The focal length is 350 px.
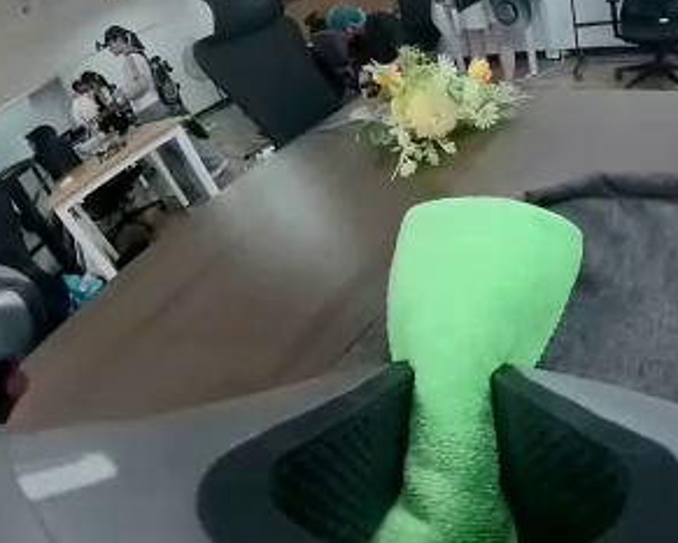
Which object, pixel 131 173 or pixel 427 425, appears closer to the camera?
pixel 427 425

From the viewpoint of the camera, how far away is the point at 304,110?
117.8 centimetres

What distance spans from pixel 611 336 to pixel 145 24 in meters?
6.829

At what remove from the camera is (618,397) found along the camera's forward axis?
6.4 centimetres

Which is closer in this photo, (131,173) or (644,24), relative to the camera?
(644,24)

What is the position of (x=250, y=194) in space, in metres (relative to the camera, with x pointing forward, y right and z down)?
(0.509, -0.128, -0.105)

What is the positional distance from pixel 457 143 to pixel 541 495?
379mm

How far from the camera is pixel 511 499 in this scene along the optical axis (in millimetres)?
92

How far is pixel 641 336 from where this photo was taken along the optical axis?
0.116m

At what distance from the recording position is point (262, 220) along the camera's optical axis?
43.1cm

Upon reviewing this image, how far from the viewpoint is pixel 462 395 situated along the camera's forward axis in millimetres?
98

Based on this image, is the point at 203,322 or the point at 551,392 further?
the point at 203,322

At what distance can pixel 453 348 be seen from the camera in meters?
0.101

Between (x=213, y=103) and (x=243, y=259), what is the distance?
6.648m

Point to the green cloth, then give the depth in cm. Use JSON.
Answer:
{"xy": [460, 383], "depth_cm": 9.9}

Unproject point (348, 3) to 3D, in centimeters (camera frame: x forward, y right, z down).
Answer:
(339.1, -8.2, -302.5)

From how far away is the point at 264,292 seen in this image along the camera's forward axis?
0.323 meters

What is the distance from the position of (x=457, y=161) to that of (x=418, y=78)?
114mm
